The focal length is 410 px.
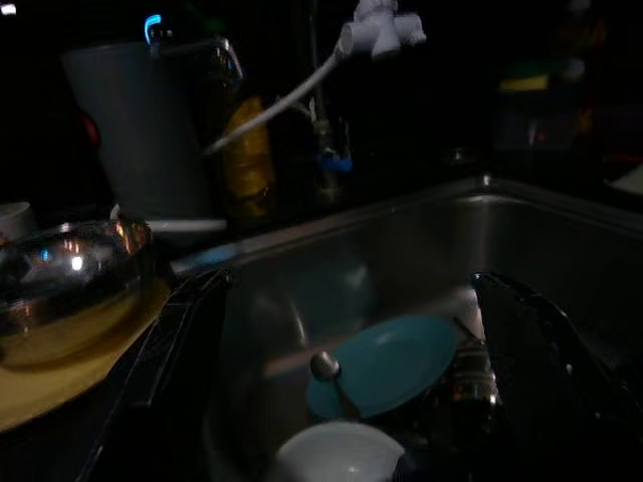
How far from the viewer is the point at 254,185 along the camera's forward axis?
1.948 ft

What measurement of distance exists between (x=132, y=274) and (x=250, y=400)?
0.273 metres

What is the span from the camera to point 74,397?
27.6cm

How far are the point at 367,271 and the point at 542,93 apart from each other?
41.2 centimetres

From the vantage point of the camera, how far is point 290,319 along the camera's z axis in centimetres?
59.0

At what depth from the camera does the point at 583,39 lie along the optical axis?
0.681 m

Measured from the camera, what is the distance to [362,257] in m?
0.610

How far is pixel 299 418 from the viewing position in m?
0.510

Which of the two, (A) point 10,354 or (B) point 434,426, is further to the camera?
(B) point 434,426

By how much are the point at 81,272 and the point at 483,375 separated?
461mm

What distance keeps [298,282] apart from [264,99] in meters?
0.261

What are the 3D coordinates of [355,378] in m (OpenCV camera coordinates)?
(0.039, 0.187, 0.541)

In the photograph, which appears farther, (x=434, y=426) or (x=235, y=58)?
(x=434, y=426)

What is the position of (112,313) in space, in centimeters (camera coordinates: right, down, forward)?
(-17.0, 6.1, 32.1)

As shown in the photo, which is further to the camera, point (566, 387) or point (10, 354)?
point (10, 354)

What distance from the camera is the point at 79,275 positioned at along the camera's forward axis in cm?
35.8

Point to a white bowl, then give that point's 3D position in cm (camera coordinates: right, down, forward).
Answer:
(342, 455), at (1.7, 22.4, 41.5)

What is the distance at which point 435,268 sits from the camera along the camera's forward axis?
65.8 cm
